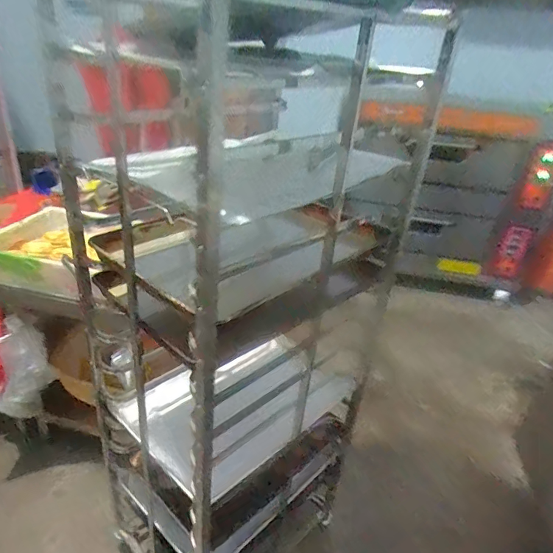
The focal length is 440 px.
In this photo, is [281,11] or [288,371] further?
[288,371]

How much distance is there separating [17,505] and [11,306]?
2.513ft

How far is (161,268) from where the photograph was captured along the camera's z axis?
106.2 cm

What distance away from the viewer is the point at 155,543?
136.7 cm

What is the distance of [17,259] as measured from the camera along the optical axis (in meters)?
1.301

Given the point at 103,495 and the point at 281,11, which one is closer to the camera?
the point at 281,11

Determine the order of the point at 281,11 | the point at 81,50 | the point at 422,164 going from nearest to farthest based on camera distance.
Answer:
the point at 81,50 → the point at 281,11 → the point at 422,164

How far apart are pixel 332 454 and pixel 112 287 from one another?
829 mm

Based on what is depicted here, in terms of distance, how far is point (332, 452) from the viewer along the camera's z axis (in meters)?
1.323

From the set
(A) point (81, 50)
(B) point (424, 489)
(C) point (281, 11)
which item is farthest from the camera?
(B) point (424, 489)

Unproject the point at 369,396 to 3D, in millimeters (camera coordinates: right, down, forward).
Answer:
(509, 661, 2404)

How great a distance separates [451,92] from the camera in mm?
2422

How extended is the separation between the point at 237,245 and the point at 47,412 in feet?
4.611

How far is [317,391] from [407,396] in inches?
55.03

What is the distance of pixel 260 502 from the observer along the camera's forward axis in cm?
113.7

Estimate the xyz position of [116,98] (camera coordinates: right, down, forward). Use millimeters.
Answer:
(-273, -302, 758)

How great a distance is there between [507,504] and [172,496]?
1.251 meters

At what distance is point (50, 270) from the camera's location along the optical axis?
4.250 ft

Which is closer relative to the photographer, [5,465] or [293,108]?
[293,108]

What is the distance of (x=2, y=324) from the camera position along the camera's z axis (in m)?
1.498

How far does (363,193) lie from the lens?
0.963 metres

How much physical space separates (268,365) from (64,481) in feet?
3.958

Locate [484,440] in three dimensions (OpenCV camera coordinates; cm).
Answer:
(100.5, 79.8, 214.8)
